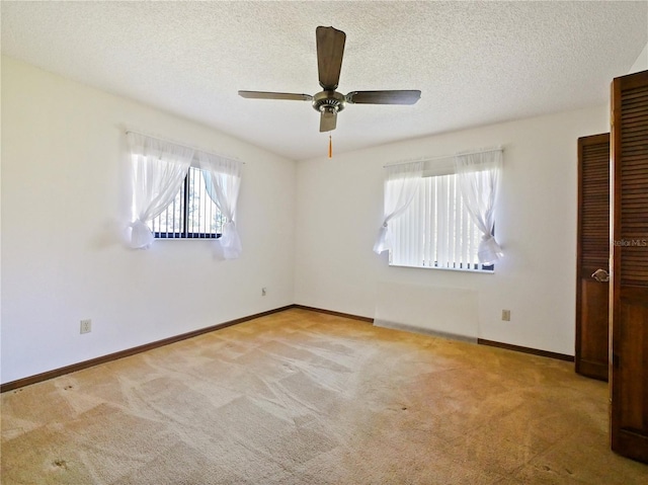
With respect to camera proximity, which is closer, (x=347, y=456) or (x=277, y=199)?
(x=347, y=456)

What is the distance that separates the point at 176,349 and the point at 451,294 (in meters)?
3.25

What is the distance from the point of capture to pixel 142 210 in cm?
302

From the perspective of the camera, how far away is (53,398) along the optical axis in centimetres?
219

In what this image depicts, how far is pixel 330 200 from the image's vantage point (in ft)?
15.7

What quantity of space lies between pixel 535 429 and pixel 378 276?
2.57 m

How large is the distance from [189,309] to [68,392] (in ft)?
4.58

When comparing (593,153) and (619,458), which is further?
(593,153)

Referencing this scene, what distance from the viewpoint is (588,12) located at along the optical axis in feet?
5.73

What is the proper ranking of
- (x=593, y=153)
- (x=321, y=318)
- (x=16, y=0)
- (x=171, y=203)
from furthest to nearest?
(x=321, y=318) > (x=171, y=203) > (x=593, y=153) > (x=16, y=0)

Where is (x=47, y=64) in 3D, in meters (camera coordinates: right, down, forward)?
(-2.20, -1.42, 2.37)

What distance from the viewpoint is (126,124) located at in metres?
2.96

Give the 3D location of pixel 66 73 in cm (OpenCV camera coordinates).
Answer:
(-216, -142, 250)

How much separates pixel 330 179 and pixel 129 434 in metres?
3.91

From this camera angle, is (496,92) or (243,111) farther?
(243,111)

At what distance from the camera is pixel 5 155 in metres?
2.27

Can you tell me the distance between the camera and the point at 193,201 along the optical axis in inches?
143

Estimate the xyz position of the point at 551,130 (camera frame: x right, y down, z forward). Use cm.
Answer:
(240, -119, 315)

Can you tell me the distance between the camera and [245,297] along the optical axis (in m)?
4.31

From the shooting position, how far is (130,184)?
9.82ft

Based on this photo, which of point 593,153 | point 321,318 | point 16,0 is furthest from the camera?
point 321,318

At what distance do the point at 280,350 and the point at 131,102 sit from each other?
297 centimetres

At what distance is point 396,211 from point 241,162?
7.31ft
